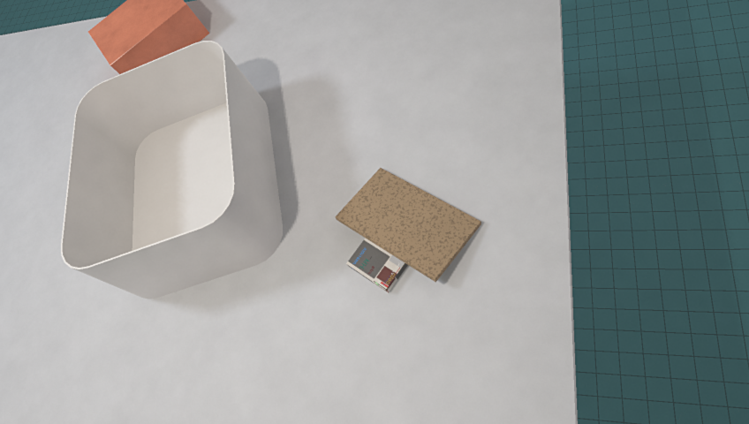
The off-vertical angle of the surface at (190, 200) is 90°.
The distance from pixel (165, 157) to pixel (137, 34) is 9.5 in.
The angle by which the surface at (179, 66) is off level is 90°.
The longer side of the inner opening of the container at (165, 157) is 12.3 in.
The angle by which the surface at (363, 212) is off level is 10°.
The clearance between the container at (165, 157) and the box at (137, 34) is 4.6 in.
